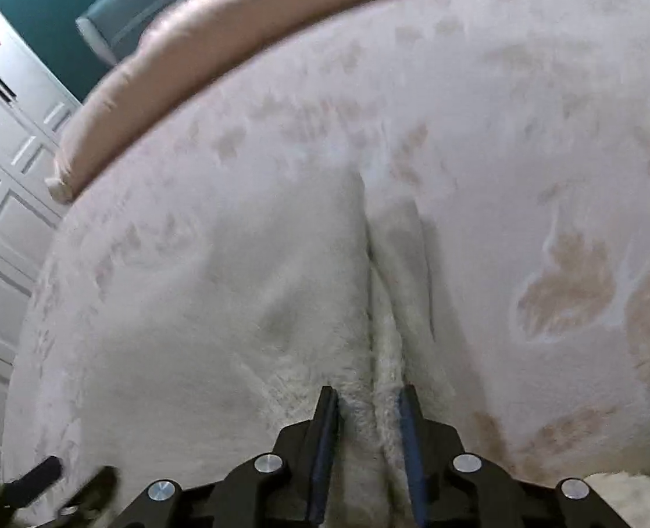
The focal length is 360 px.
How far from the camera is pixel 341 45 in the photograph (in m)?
0.52

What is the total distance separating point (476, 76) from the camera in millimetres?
310

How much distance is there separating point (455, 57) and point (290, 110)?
21.6cm

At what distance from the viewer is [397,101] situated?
336 mm

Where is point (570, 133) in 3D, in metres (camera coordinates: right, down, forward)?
(0.183, -0.107, 0.216)

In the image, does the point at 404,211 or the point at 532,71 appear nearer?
the point at 404,211

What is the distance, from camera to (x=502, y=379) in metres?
0.15

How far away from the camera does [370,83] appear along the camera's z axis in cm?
38.5

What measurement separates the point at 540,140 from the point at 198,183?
39.0 cm

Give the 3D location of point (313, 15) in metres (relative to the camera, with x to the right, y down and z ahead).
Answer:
(-0.046, -0.592, 0.699)

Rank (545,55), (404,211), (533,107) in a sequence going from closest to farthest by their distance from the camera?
(404,211)
(533,107)
(545,55)

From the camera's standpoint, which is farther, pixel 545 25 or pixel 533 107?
pixel 545 25

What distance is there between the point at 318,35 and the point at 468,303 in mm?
653

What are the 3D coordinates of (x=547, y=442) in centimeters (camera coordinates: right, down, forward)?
(10.4, 8.3, 12.8)

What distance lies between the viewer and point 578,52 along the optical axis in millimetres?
271

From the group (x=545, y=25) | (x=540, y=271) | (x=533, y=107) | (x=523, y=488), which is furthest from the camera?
(x=545, y=25)

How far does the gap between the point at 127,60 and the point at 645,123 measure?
43.62 inches

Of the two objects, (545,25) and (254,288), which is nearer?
(254,288)

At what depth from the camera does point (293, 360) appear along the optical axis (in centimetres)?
14.7

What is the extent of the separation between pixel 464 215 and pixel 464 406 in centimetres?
12.3

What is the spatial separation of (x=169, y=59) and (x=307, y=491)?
948 mm

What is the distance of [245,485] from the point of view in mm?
67

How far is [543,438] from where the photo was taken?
13.0cm
